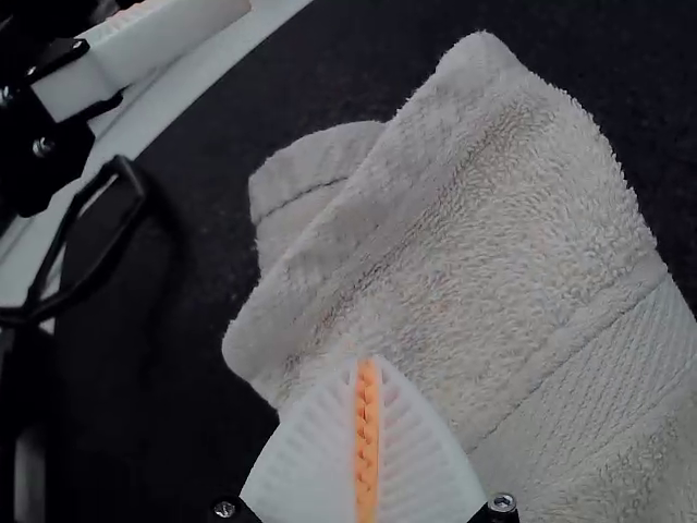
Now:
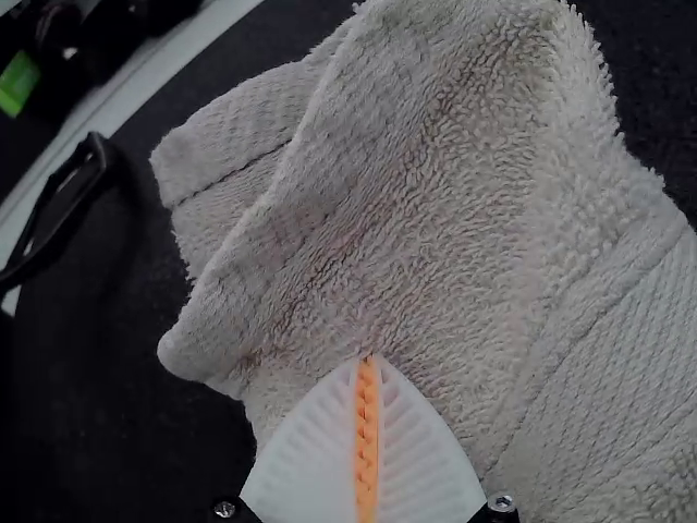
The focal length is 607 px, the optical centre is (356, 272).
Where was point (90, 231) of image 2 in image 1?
[129, 254]
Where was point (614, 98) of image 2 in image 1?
[607, 149]
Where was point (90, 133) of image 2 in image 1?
[117, 156]
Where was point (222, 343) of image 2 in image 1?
[301, 364]
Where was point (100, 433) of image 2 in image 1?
[169, 441]
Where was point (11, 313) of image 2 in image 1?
[50, 332]
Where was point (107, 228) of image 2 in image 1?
[147, 251]
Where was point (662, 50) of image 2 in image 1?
[648, 104]
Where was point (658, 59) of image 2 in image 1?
[644, 112]
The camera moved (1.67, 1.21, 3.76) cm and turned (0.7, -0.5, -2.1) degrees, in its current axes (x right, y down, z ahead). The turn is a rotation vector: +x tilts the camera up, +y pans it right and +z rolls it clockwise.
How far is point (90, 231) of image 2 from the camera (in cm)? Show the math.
Same point in image 1: (129, 254)
Lens distortion: too large to triangulate
Depth: about 33.0 cm
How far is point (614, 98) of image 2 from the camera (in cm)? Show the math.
Same point in image 1: (607, 149)
Lens distortion: too large to triangulate
Depth: about 14.6 cm
